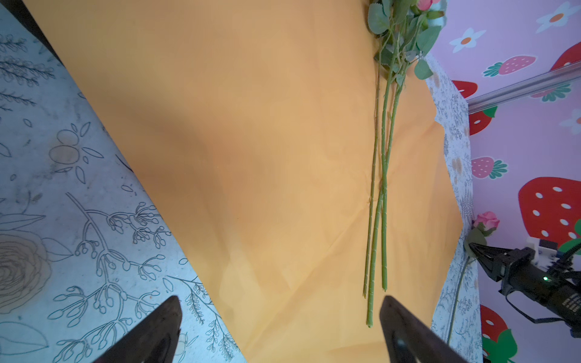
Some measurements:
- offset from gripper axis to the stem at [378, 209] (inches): right: 5.7, down: 2.8
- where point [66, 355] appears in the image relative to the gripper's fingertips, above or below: below
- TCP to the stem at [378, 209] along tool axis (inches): 7.7
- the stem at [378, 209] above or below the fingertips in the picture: above
